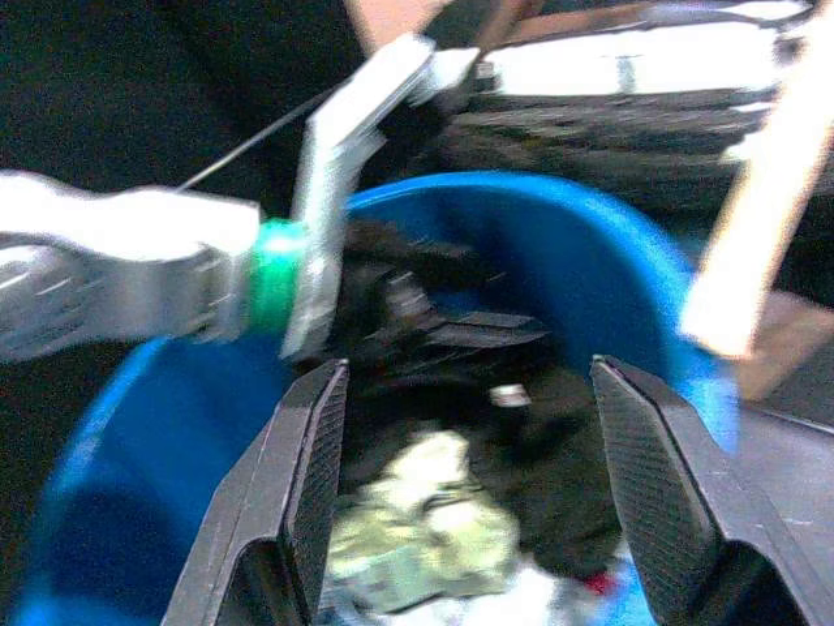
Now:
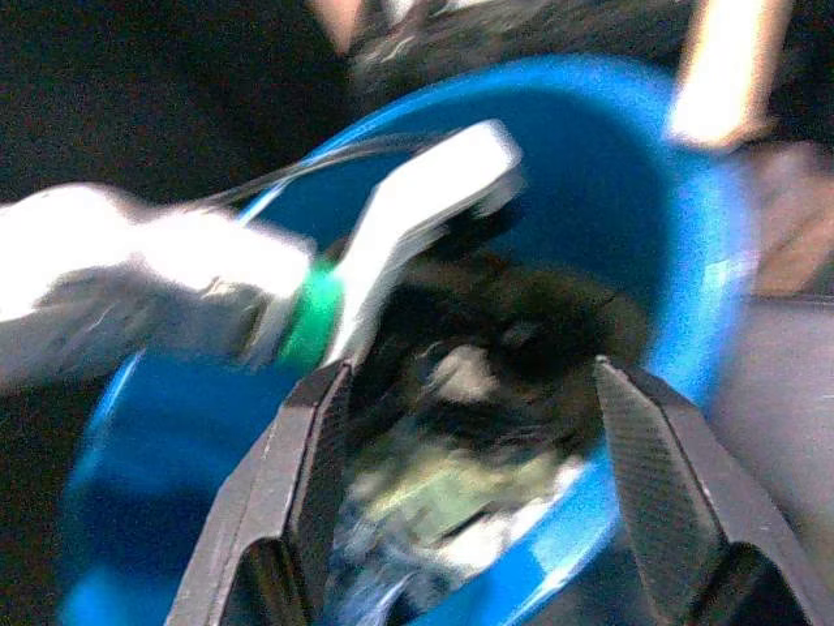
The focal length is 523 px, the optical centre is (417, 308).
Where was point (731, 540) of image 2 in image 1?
on the gripper
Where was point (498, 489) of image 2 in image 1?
[455, 575]
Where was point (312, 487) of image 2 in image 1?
on the gripper
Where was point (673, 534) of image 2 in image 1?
on the gripper
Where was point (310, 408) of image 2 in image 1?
on the gripper
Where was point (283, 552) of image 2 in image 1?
on the gripper
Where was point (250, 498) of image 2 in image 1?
on the gripper
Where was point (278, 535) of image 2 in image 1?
on the gripper
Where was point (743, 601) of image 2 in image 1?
on the gripper
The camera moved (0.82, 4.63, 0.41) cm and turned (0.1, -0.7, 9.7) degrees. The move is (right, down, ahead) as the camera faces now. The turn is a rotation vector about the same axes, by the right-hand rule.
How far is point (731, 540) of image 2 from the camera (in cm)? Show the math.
Match in image 1: it moves with the camera, so can't triangulate
Depth by eye ~ 6.4 cm
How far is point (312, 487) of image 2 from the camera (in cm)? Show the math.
Match in image 1: it moves with the camera, so can't triangulate
Depth by eye ~ 7.7 cm
